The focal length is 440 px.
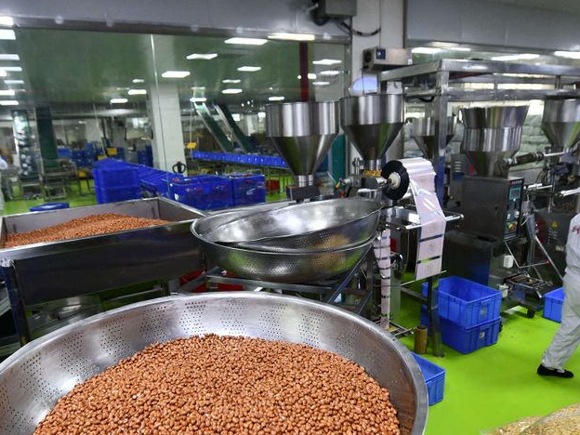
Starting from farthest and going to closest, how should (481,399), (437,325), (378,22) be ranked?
(378,22) > (437,325) > (481,399)

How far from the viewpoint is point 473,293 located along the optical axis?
10.7ft

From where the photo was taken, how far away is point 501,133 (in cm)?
340

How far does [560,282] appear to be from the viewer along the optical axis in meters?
3.99

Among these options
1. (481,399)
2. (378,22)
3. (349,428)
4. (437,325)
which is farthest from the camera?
(378,22)

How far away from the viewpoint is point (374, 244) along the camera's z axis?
246cm

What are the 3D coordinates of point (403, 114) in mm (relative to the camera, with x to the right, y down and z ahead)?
(691, -609, 2802)

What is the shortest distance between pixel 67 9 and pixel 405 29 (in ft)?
10.9

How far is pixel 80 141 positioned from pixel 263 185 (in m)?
1.94

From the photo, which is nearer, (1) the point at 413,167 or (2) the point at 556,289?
(1) the point at 413,167

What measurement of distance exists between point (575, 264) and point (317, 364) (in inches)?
91.5

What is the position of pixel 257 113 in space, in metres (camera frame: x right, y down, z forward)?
(-0.41, -1.23, 5.54)

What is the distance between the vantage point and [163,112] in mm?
4600

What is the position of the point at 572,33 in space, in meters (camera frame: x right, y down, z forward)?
(3.97, -2.54, 6.66)

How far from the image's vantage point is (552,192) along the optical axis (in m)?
3.77

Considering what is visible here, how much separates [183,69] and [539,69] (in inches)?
124

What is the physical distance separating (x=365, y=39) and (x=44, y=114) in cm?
316

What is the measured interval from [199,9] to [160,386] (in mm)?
3623

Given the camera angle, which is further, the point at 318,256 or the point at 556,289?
the point at 556,289

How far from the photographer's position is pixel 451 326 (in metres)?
3.09

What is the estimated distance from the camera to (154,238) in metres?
2.63

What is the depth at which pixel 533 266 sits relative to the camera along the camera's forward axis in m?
3.73

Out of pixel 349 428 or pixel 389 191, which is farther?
pixel 389 191
